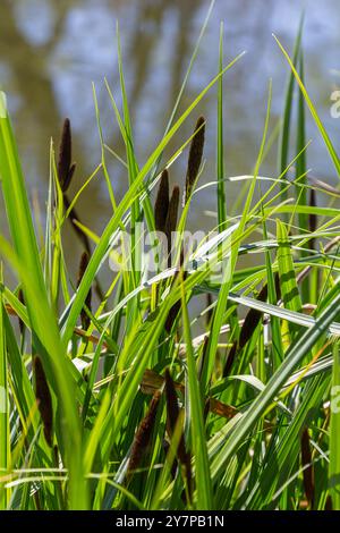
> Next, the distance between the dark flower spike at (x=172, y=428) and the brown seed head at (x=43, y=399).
approx. 6.3cm
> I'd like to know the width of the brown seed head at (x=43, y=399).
approx. 0.7cm
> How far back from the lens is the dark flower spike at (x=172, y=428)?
approx. 56.0cm
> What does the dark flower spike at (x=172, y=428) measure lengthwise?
approx. 6.2cm
